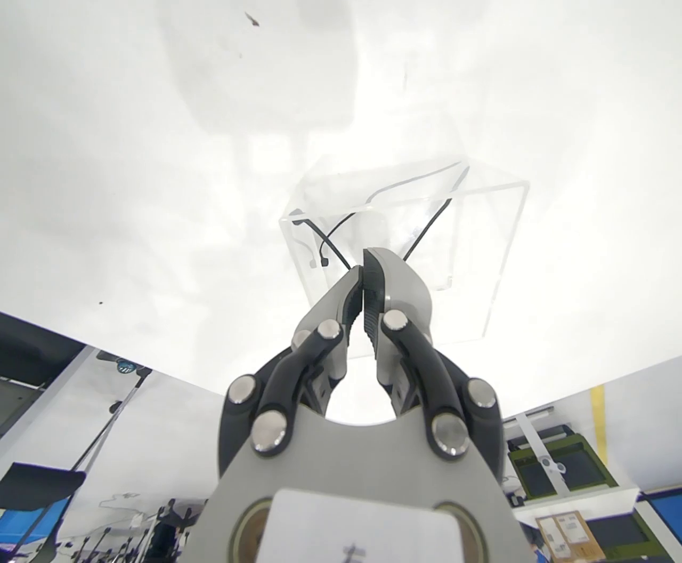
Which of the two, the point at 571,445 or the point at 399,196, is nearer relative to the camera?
the point at 399,196

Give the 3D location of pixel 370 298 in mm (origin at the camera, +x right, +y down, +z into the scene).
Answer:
(4, 16, 110)

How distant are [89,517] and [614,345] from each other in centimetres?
453.1

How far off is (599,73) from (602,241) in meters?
0.10

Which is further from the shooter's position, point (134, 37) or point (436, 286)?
point (436, 286)

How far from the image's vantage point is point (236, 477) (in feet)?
0.17

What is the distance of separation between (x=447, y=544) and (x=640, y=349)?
1.121ft

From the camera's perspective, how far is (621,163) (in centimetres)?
13.0

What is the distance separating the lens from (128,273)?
0.14 m

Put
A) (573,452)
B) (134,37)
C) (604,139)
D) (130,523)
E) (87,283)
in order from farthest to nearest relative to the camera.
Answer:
(130,523), (573,452), (87,283), (604,139), (134,37)

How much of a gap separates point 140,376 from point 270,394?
1.73m

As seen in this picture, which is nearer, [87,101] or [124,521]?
[87,101]

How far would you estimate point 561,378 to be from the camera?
0.27 meters

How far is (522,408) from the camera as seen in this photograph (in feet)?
1.02

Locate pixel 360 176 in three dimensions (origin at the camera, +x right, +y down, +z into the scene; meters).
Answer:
(-0.001, -0.044, 0.121)

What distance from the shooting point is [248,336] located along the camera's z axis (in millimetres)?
185

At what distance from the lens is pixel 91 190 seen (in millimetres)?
114

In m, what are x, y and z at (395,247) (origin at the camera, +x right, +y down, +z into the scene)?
(0.021, -0.010, 0.149)

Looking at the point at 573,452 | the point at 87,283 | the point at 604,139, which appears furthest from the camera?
the point at 573,452

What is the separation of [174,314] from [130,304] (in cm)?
2.5

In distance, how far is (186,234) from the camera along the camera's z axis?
13.1cm

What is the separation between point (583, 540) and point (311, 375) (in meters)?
1.99

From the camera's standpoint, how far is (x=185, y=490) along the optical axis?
224.5 cm
